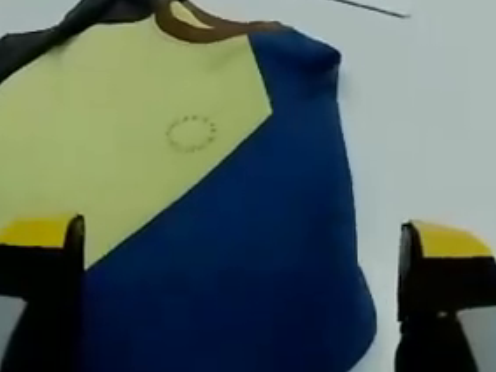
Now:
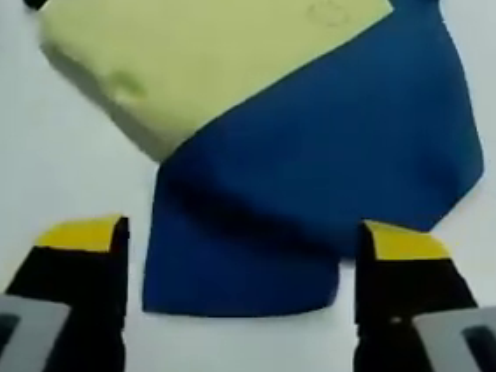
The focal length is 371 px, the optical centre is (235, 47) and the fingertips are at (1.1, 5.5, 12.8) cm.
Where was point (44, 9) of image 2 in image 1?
out of view
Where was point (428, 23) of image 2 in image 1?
[319, 120]
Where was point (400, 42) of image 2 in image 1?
[279, 157]
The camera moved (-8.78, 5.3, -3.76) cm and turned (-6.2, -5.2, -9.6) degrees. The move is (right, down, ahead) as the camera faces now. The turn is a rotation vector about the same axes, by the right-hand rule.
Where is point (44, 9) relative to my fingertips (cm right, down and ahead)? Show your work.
Match in image 1: out of view, so can't triangulate
Estimated depth ≈ 26.2 cm
Right of the camera ≈ -15.0 cm
Down from the camera ≈ -3.0 cm
Offset = (right, down, depth) − fingertips = (-15.0, -3.0, 26.2) − (1.1, 5.5, 12.8) = (-16.1, -8.5, 13.4) cm
Is that point where the fingertips would close? no
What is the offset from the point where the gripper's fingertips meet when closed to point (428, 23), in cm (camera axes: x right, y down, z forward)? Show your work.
Match in image 1: (319, 120)
Lens distortion: too large to triangulate
Estimated depth ≈ 26.8 cm
Right of the camera ≈ 15.4 cm
Down from the camera ≈ -1.9 cm
Offset = (right, down, depth) − fingertips = (15.4, -1.9, 26.8) − (1.1, 5.5, 12.8) = (14.3, -7.4, 14.0) cm
Is that point where the fingertips would close? no
